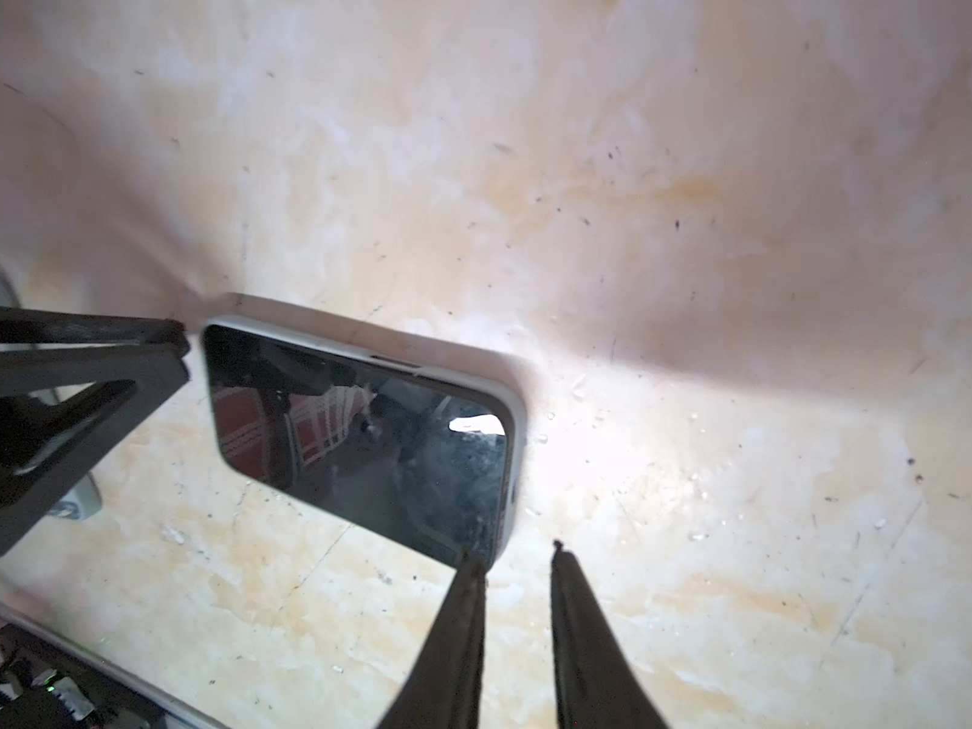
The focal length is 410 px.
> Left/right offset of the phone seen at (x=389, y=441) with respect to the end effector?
4.9 centimetres left
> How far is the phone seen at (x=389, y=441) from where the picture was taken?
16.2 centimetres
